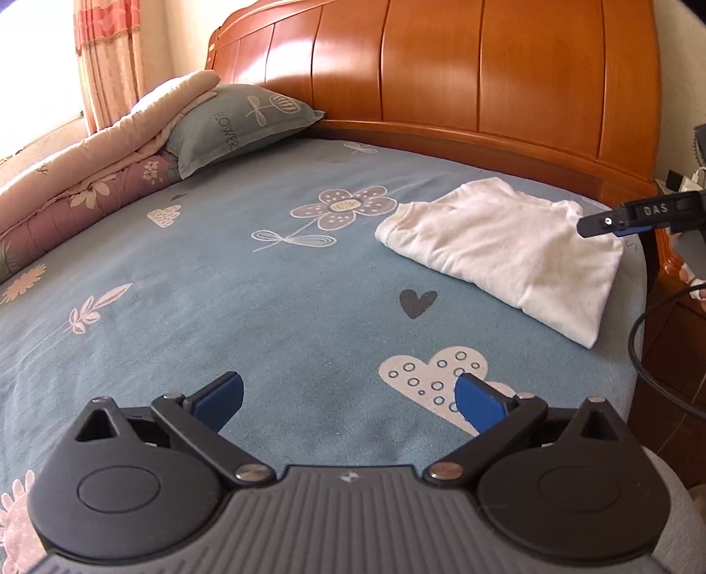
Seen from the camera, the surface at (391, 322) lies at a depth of 29.2 centimetres.
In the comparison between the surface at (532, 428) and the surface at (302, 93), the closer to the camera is the surface at (532, 428).
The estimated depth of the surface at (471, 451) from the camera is 6.8 centimetres.
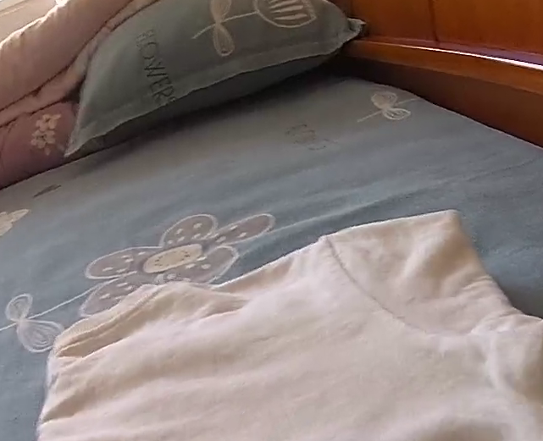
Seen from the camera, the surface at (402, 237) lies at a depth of 31.0 centimetres.
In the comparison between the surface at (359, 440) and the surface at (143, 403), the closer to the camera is the surface at (359, 440).
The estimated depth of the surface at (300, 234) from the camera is 43.8 centimetres.
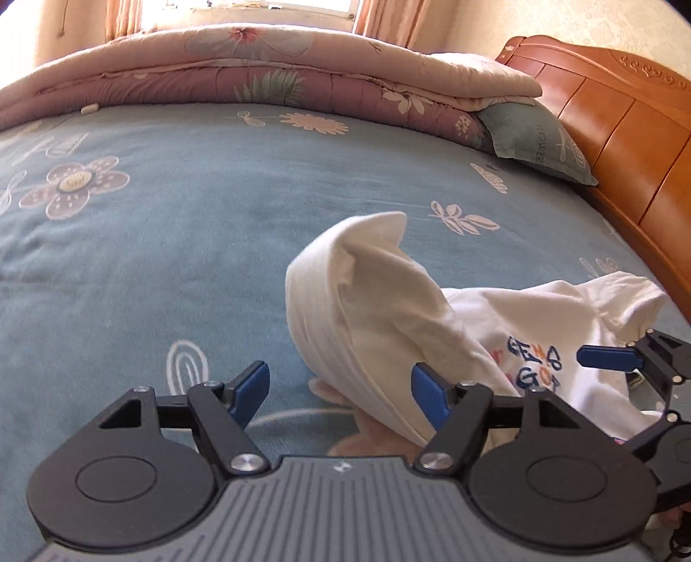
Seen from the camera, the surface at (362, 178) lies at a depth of 44.6 centimetres.
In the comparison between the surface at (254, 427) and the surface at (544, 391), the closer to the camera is the surface at (544, 391).
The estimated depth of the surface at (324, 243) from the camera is 15.9 centimetres.
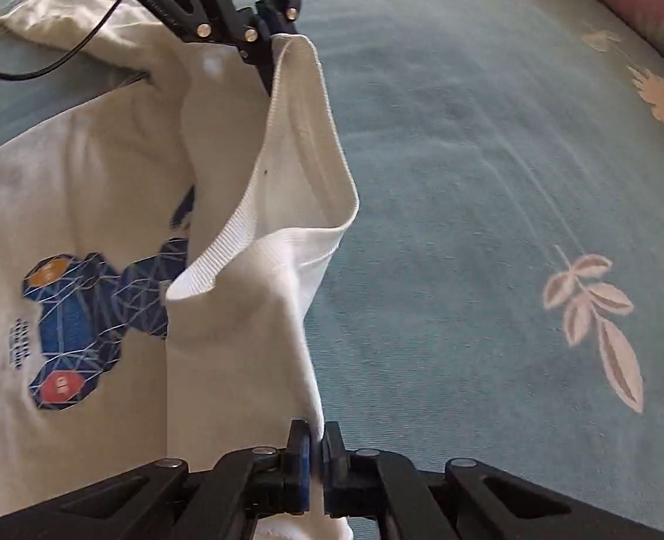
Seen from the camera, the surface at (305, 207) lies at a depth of 17.9 centimetres.
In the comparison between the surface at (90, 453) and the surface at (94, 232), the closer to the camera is the surface at (90, 453).
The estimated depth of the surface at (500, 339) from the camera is 24.1 centimetres.
